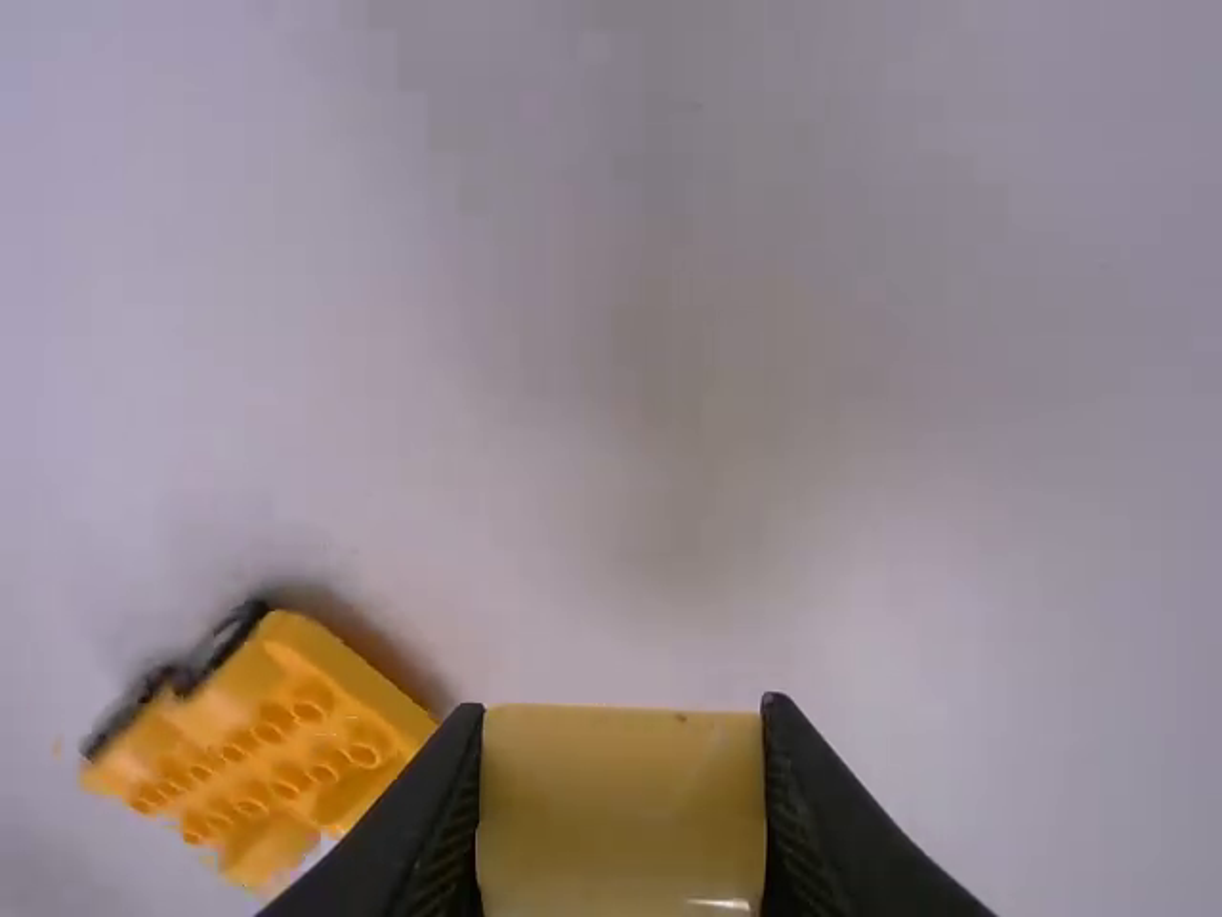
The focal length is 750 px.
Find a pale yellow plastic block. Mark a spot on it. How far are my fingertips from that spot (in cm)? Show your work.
Where the fingertips would meet: pixel (618, 742), depth ≈ 9.5 cm
Pale yellow plastic block: pixel (617, 812), depth ≈ 8.1 cm
Ahead = object depth - fingertip depth = 8.1 - 9.5 = -1.4 cm
Right of the fingertips ≈ 0.0 cm
Down from the fingertips ≈ 0.2 cm
Straight-line distance = √(ahead² + right² + down²) = √((-1.4)² + 0.0² + 0.2²) = 1.4 cm
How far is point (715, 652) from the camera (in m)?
0.163
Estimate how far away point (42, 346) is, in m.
0.149
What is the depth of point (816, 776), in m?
0.070
